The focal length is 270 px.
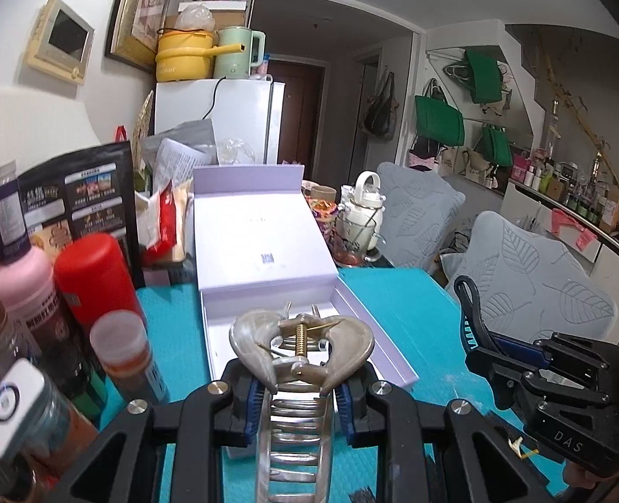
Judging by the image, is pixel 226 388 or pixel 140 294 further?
pixel 140 294

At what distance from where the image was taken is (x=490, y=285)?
530 millimetres

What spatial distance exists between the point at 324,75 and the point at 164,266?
12.857 ft

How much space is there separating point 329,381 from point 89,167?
1.351 ft

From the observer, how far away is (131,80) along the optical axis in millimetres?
655

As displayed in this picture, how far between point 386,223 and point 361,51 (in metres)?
2.669

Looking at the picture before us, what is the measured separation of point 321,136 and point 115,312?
154.02 inches

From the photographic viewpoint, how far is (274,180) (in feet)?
1.742

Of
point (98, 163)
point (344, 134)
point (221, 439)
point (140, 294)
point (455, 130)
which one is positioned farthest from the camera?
point (344, 134)

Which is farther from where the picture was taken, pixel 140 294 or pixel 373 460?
pixel 140 294

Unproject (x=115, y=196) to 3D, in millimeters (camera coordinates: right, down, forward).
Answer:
(-288, -88, 320)

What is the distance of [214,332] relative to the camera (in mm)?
361

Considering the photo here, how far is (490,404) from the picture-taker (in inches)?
11.18

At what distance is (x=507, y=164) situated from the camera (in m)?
1.907

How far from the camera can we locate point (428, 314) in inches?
18.14

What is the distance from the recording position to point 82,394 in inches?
7.02

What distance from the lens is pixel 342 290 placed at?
426 mm

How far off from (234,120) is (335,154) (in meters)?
2.701

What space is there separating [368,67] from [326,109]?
1.025 metres

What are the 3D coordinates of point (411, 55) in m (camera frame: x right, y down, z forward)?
(0.794, -1.502, 1.530)

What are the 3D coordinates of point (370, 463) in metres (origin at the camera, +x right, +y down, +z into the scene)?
(0.070, 0.226, 0.217)

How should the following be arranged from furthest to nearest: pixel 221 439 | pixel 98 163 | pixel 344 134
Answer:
pixel 344 134 → pixel 98 163 → pixel 221 439

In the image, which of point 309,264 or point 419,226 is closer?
point 309,264
